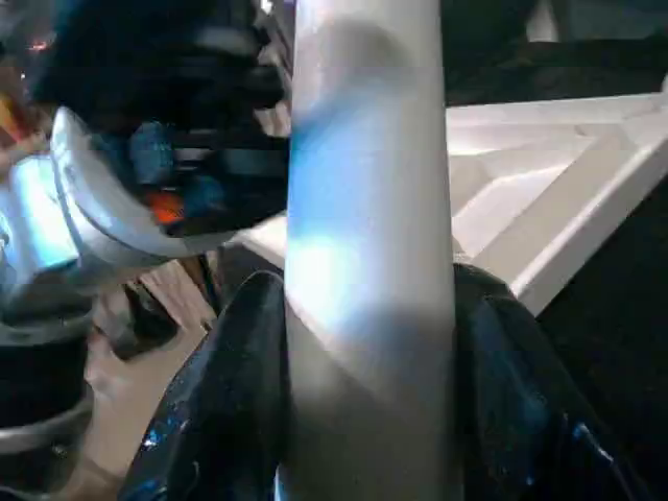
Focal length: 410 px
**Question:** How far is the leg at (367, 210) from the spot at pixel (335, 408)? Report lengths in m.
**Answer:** About 0.039 meters.

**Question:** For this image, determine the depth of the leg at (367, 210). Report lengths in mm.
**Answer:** About 84 millimeters.

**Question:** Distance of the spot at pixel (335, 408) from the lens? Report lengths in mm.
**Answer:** About 79 millimeters.

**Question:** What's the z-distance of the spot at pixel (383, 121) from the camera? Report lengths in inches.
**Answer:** About 3.4 inches.

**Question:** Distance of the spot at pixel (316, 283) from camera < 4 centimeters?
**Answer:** No.

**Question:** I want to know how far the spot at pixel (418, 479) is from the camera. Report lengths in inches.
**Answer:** About 3.1 inches.

